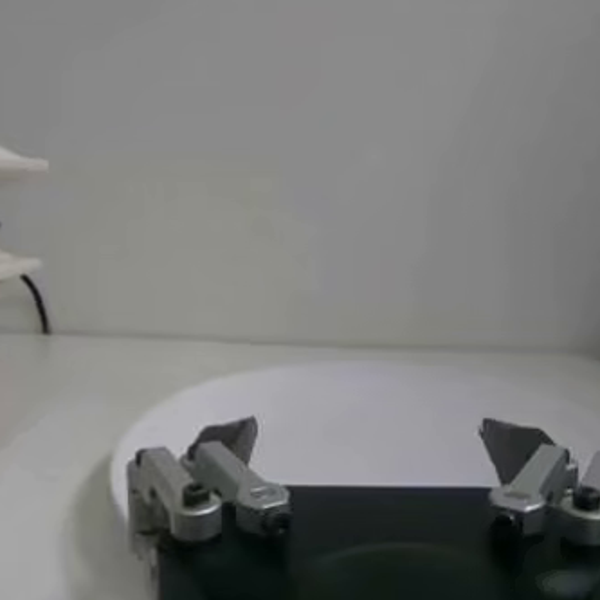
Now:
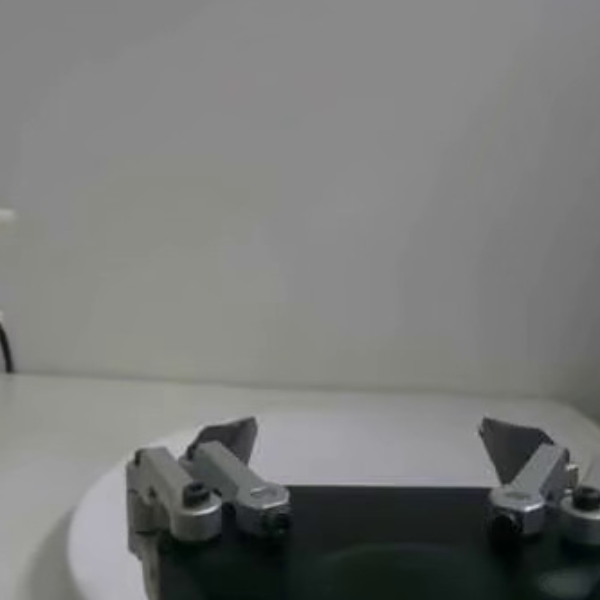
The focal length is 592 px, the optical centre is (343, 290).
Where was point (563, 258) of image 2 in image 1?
[591, 210]
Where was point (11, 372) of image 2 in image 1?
[47, 332]
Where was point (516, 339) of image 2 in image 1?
[544, 293]
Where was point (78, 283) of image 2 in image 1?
[108, 244]
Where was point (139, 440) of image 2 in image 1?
[173, 392]
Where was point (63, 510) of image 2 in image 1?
[99, 458]
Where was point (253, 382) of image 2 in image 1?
[281, 340]
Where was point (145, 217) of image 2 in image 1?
[171, 176]
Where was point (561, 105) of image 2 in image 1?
[590, 52]
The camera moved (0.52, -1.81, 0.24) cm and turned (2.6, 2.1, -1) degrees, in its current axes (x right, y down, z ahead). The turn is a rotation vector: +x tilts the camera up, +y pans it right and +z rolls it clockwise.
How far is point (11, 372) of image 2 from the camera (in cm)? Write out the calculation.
Same point in image 1: (47, 332)
Lens distortion: small
Without the rotation = (47, 332) rotated by (-2.6, -2.1, 1) degrees = (17, 355)
Shift in y = 355 - 372 = -17 px
Pixels from centre = 355 - 290 = 65 px
Depth = (focal length * move down - pixels from centre * move ahead) / shift = (592 * (-1.81) - 65 * 0.24) / (-17) = (-1071.52 - 15.6) / (-17) = -1087.12 / (-17) = 63.9 cm
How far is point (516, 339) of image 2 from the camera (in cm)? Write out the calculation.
Same point in image 1: (544, 293)
Lens distortion: small
Without the rotation = (544, 293) rotated by (-2.6, -2.1, 1) degrees = (520, 323)
Shift in y = 323 - 339 = -16 px
Pixels from centre = 323 - 290 = 33 px
Depth = (focal length * move down - pixels from centre * move ahead) / shift = (592 * (-1.81) - 33 * 0.24) / (-16) = (-1071.52 - 7.92) / (-16) = -1079.44 / (-16) = 67.5 cm
